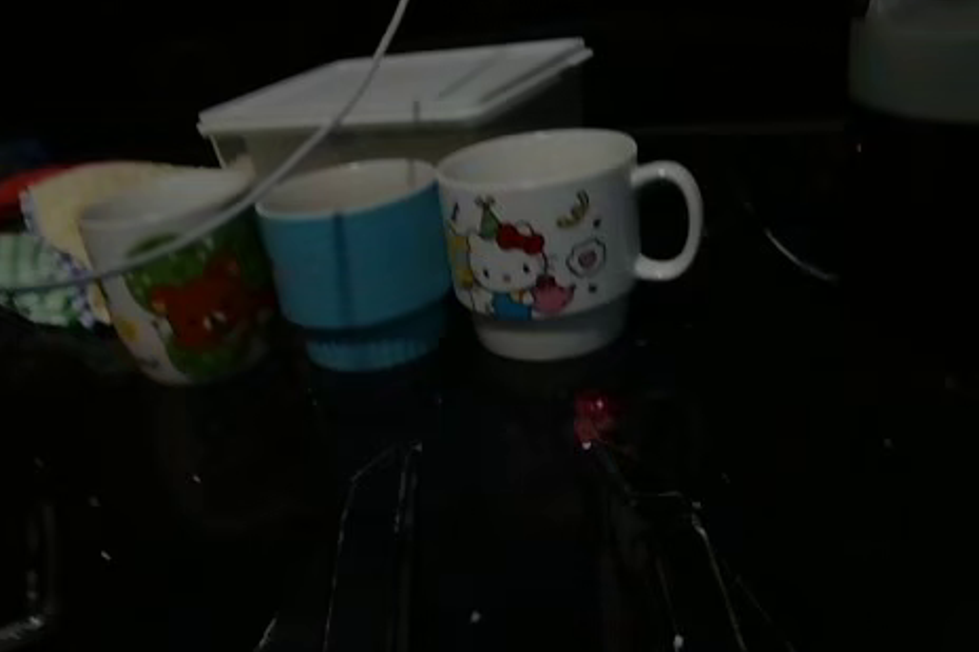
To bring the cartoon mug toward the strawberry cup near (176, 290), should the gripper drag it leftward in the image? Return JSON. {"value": "yes"}
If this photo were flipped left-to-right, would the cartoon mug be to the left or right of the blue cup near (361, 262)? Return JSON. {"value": "left"}
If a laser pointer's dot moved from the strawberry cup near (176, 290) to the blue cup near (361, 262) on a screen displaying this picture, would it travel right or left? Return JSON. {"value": "right"}
